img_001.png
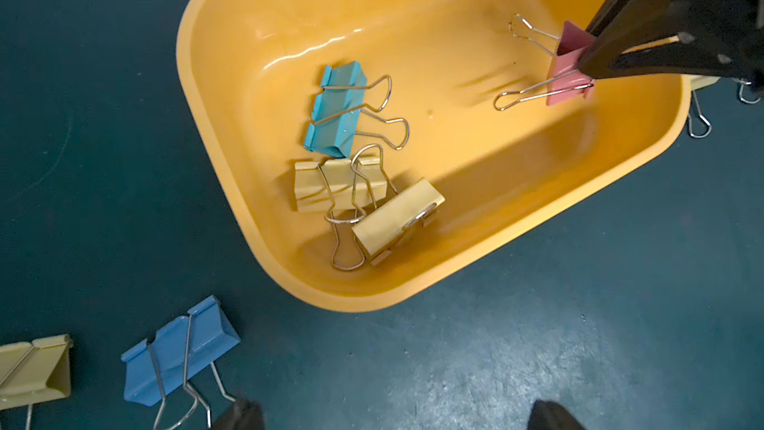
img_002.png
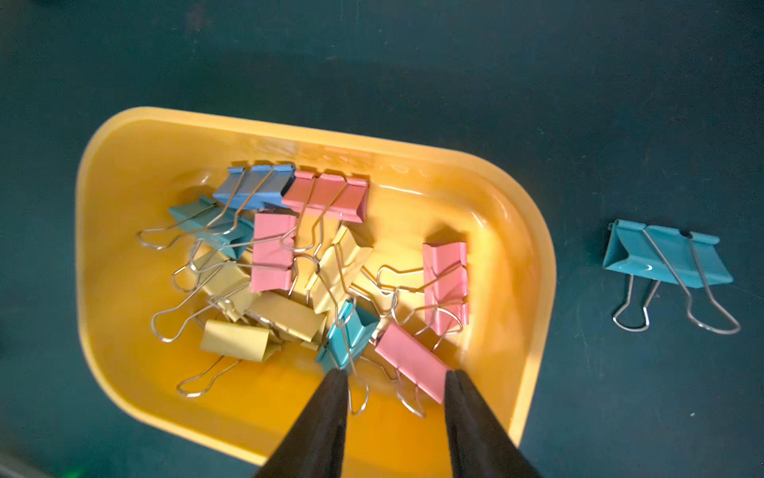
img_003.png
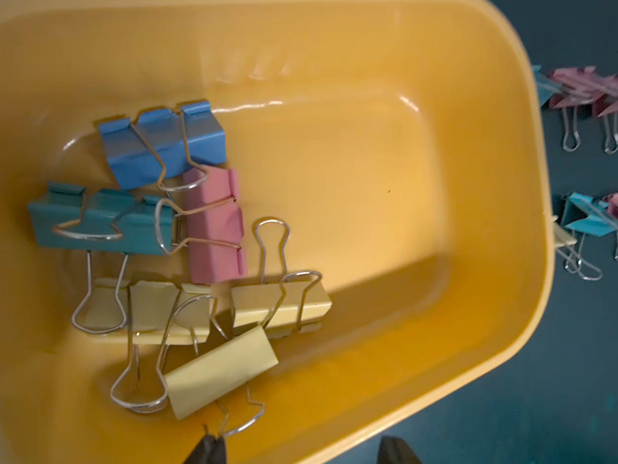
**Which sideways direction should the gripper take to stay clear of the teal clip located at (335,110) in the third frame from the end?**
Right

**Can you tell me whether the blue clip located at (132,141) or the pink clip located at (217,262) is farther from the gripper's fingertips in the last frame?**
The blue clip

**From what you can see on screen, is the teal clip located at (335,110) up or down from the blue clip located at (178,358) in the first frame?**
Up

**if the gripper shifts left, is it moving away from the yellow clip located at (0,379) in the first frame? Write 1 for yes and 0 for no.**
0

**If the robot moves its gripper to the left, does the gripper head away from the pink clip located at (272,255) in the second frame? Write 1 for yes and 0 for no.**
0

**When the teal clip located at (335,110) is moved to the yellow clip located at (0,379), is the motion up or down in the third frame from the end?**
Down

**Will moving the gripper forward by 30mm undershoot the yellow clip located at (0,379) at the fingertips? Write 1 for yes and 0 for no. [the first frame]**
1

